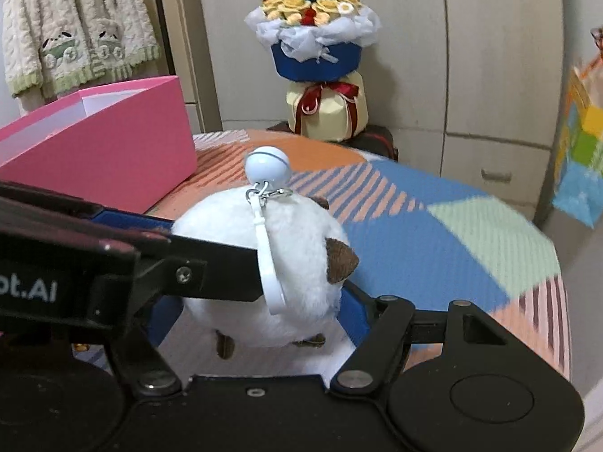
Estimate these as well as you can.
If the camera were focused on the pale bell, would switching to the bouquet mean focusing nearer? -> no
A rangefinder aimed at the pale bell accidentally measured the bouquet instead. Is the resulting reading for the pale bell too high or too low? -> too high
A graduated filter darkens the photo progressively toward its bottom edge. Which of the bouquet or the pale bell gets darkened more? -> the pale bell
